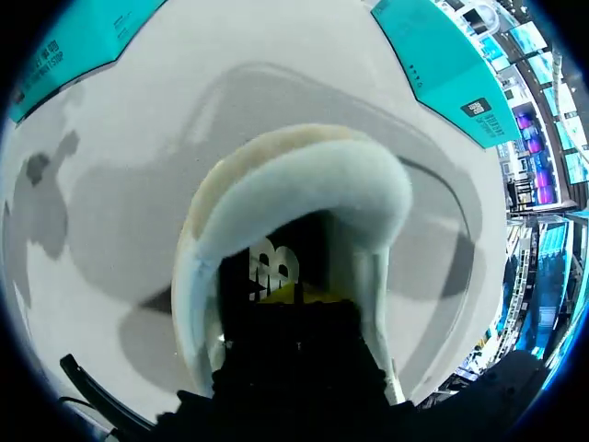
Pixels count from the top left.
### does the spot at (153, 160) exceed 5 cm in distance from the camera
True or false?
True.

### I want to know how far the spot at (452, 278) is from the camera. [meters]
Approx. 0.219 m.

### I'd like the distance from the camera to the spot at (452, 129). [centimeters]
Approx. 25.7 cm.

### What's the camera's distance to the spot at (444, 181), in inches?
Approx. 8.7 in.

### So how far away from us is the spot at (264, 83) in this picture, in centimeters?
Approx. 14.7 cm.

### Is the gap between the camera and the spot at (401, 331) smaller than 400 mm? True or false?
True.

